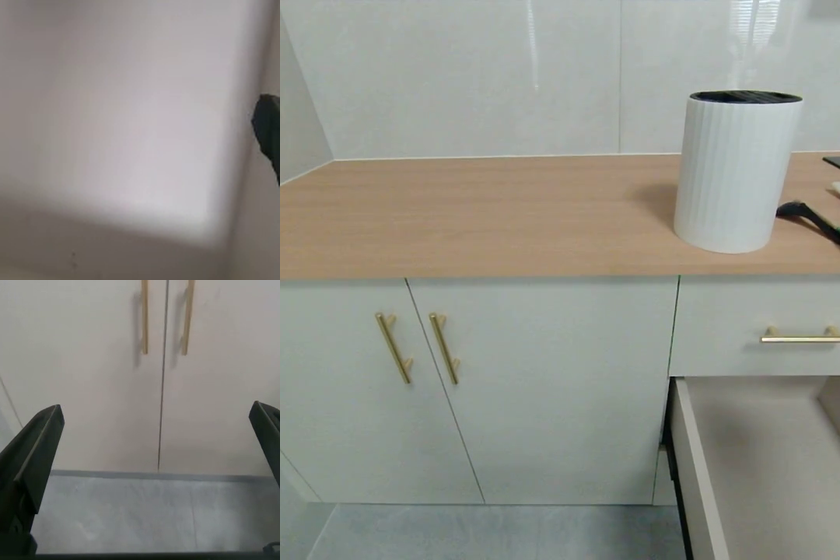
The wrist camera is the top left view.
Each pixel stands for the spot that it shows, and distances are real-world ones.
Query: How far is the spot at (145, 263) away from the spot at (239, 205)? No need to be exact.
Result: Straight line: 105mm.
Query: What distance separates the spot at (177, 254) from the spot at (56, 128)? No need to be exact.
Result: Looks like 169mm.
Query: What is the Euclidean distance between the spot at (46, 257) and the spot at (171, 13)? No need to be exact.
Result: About 270mm apart.
Query: Along the viewing direction, how far away is the spot at (145, 263)? No need to be exact.
Result: 508mm, roughly.
